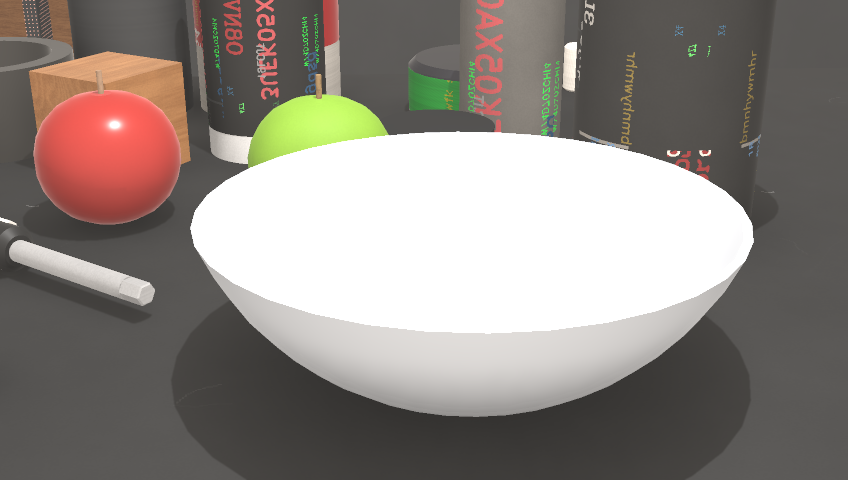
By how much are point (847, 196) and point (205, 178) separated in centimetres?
31.5

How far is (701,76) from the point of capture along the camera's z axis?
16.84 inches

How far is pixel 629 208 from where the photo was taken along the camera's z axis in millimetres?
402

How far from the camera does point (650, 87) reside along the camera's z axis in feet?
1.419

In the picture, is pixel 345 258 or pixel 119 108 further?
pixel 119 108

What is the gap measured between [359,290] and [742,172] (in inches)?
6.81

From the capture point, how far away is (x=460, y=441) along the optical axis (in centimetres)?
32.0

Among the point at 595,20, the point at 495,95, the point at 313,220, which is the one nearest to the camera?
the point at 313,220

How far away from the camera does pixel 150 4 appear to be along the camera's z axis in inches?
24.56

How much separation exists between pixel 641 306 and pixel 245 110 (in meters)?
0.264

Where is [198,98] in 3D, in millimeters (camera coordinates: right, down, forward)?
(-145, -91, 693)

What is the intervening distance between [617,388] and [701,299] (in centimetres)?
6.4

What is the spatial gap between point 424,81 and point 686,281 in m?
0.297

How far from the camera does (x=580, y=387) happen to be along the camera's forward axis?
301 millimetres

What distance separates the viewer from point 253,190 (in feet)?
1.267

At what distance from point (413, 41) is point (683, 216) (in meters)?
0.736

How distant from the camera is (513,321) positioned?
0.385 m

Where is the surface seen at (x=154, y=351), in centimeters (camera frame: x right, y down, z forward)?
(-9.3, 3.9, 37.3)

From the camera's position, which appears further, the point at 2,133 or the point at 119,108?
the point at 2,133

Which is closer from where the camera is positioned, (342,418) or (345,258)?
(342,418)

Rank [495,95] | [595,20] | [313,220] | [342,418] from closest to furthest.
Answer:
[342,418] → [313,220] → [595,20] → [495,95]

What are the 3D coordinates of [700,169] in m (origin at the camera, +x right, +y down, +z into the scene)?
(0.113, -0.029, 0.443)

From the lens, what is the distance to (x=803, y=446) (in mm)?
317
